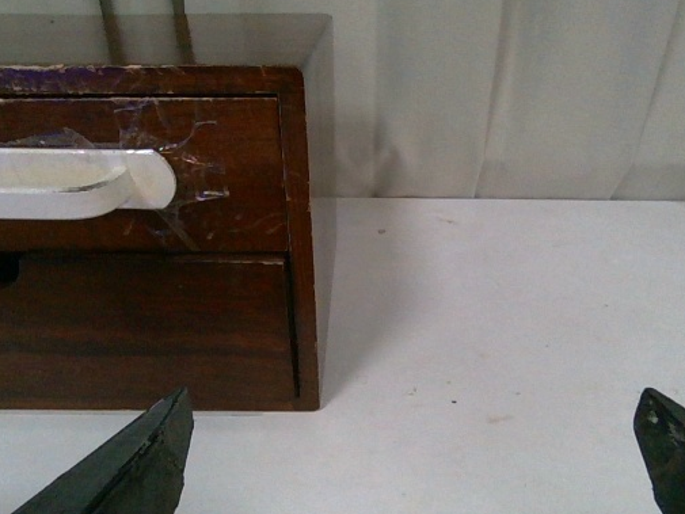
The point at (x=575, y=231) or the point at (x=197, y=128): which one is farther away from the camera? The point at (x=575, y=231)
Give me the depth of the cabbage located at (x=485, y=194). No cabbage in view
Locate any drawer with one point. (x=243, y=124)
